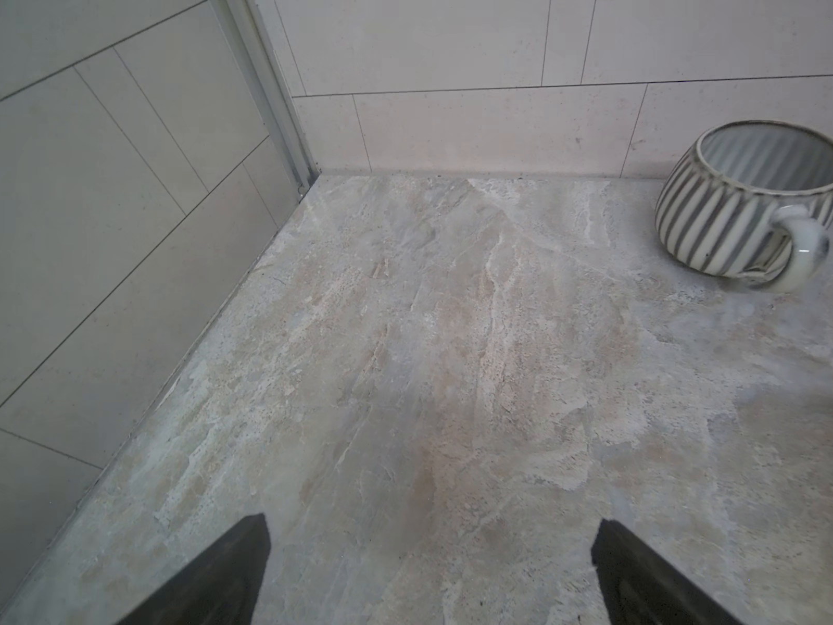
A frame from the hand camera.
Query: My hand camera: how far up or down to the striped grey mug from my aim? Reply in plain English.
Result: Go 1.9 in up.
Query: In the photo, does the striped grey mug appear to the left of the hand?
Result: nope
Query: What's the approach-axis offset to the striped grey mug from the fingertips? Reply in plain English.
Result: 6.1 in.
